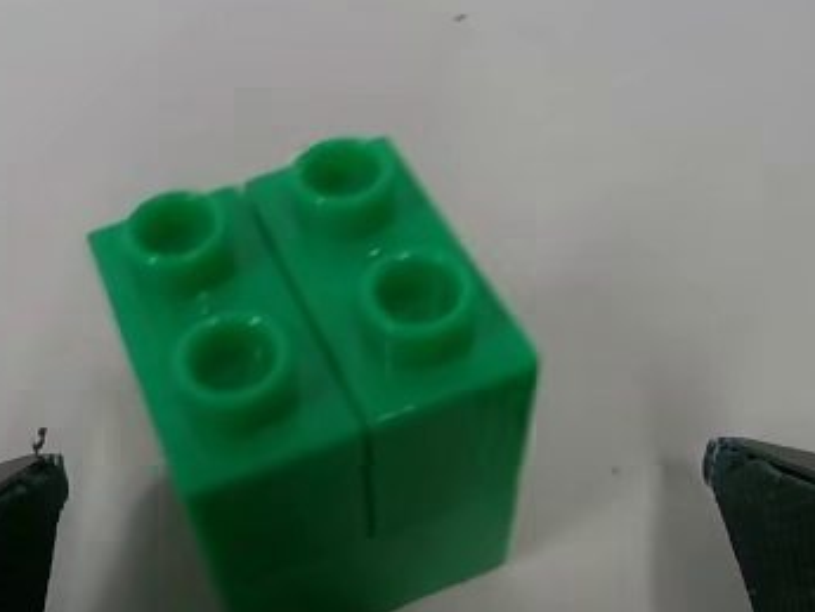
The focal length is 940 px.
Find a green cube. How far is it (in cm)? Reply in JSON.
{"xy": [334, 367], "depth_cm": 8.0}
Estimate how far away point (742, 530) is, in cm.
8.9
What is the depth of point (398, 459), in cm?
8.2
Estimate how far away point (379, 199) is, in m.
0.087
